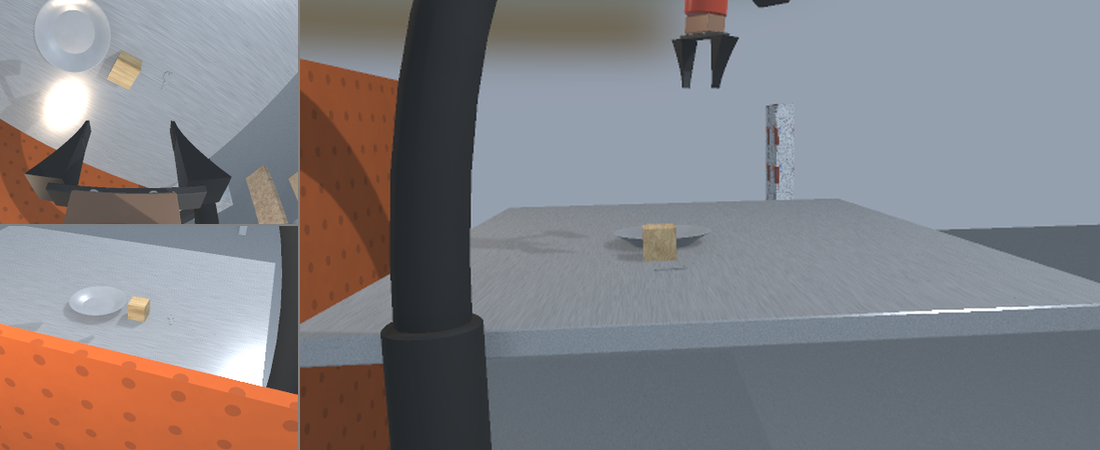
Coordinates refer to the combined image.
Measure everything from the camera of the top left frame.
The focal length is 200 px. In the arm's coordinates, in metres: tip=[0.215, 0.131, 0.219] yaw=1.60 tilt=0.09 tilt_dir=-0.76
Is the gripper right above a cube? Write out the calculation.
Cube: at (125, 70)
Where the gripper would land: (145, 40)
Offset right in the image ≈ -0.034 m
Offset up in the image ≈ -0.046 m
Image right, in the arm's axes = (cos(yaw), sin(yaw)) = (cos(1.60), sin(1.60)) = (-0.029, 1.000)
Image up, in the arm's axes = (-sin(yaw), cos(yaw)) = (-1.000, -0.029)
Move = offset right × image right + offset up × image up = -0.034 × (-0.029, 1.000) + (-0.046) × (-1.000, -0.029) = (0.047, -0.033) m
Goal = tip + move = (0.215, 0.131) + (0.047, -0.033) = (0.262, 0.098) m
Distance to move = √(0.047² + (-0.033)²) = 0.057 m
Lined up (within 0.02 m)? 0.057 ≥ 0.02, so no
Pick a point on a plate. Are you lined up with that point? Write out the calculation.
Plate: at (72, 32)
Where the gripper would land: (145, 40)
Offset right in the image ≈ -0.151 m
Offset up in the image ≈ 0.018 m
Image right, in the arm's axes = (cos(yaw), sin(yaw)) = (cos(1.60), sin(1.60)) = (-0.029, 1.000)
Image up, in the arm's axes = (-sin(yaw), cos(yaw)) = (-1.000, -0.029)
Move = offset right × image right + offset up × image up = -0.151 × (-0.029, 1.000) + 0.018 × (-1.000, -0.029) = (-0.014, -0.152) m
Goal = tip + move = (0.215, 0.131) + (-0.014, -0.152) = (0.201, -0.021) m
Distance to move = √((-0.014)² + (-0.152)²) = 0.153 m
Lined up (within 0.02 m)? 0.153 ≥ 0.02, so no
